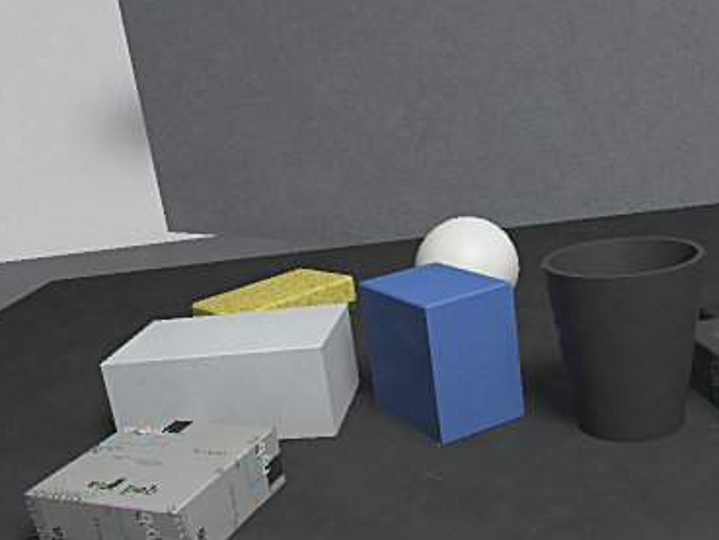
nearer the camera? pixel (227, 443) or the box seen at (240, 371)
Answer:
pixel (227, 443)
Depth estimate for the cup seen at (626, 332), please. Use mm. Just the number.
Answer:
353
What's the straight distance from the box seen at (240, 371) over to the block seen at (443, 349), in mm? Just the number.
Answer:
102
